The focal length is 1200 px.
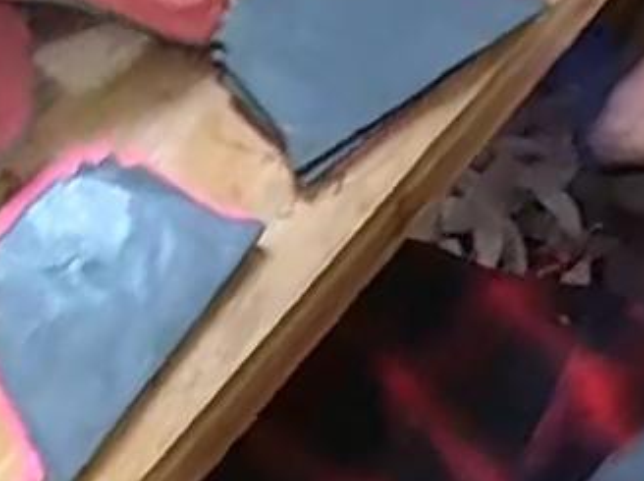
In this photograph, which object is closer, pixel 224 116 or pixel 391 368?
pixel 224 116

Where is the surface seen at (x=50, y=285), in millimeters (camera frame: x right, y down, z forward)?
(-105, 17, 459)

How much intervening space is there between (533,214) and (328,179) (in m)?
0.590

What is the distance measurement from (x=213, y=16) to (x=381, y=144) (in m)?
0.091

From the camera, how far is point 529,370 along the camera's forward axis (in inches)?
24.83

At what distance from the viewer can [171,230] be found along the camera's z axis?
469 millimetres

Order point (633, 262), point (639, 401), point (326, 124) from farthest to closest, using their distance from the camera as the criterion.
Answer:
1. point (633, 262)
2. point (639, 401)
3. point (326, 124)

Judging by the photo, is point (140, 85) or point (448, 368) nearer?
point (140, 85)

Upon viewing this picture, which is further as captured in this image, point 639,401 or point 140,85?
point 639,401

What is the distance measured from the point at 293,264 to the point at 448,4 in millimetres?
130

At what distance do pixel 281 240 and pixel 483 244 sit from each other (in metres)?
0.575

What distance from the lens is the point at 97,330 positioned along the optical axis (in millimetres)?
452

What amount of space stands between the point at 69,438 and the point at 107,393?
2.2cm

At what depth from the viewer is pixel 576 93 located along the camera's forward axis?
1.108 m

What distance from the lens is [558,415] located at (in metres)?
0.571

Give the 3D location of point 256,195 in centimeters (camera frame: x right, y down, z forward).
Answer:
(-2.7, -1.8, 48.5)

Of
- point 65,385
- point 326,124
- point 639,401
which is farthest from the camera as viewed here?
point 639,401

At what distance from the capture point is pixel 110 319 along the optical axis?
455 millimetres

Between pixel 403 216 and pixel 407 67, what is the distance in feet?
0.204

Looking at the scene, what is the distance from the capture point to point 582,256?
104.2cm

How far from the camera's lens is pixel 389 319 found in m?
0.639

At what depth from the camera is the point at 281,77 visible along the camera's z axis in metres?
0.495

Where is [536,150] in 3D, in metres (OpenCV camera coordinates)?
(0.190, -0.079, 1.080)
